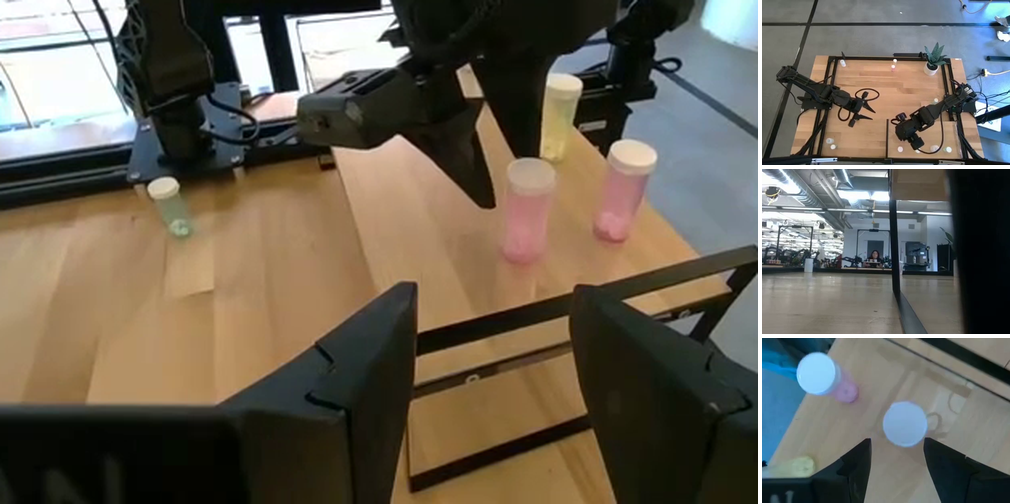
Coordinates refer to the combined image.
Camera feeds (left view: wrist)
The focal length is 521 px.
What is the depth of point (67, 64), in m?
2.566
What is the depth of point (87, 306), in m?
0.471
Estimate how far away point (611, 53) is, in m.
0.763
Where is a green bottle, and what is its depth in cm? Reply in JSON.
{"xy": [169, 203], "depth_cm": 51.2}
